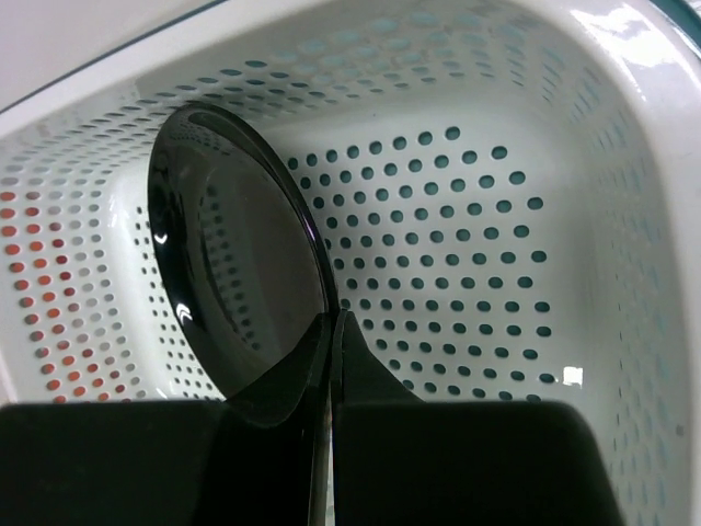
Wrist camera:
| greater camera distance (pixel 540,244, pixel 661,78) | Pixel 540,244 |
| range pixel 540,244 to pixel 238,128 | 0.124 metres |
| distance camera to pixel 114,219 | 0.304 metres |
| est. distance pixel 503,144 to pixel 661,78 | 0.093 metres |
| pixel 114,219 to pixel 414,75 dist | 0.244 metres |
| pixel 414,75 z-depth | 0.156 metres |
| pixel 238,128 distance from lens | 0.162 metres |
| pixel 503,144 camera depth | 0.167 metres |
